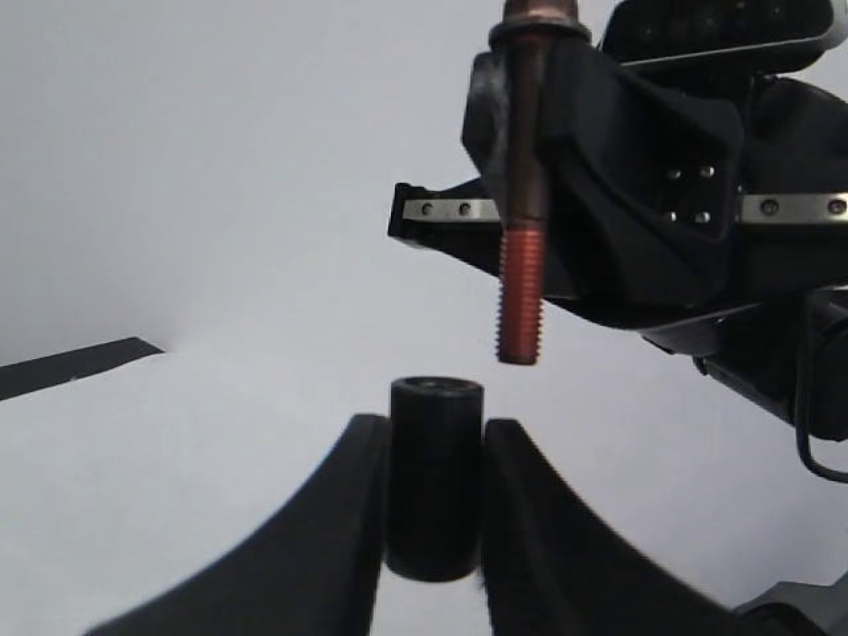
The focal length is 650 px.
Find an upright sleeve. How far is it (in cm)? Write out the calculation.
Location: (433, 478)
Endpoints: (432, 582), (437, 378)
Apparent size = √((437 - 432)² + (582 - 378)²) = 204 px
Actual size ≈ 3.4 cm
Distance from the camera = focal length · actual size / apparent size = 650 · 3.4 / 204 = 10.8 cm
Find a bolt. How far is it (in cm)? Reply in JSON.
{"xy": [526, 199], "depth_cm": 12.9}
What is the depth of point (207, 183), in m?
0.799
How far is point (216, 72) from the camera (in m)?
0.776
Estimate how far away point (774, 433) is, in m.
0.663
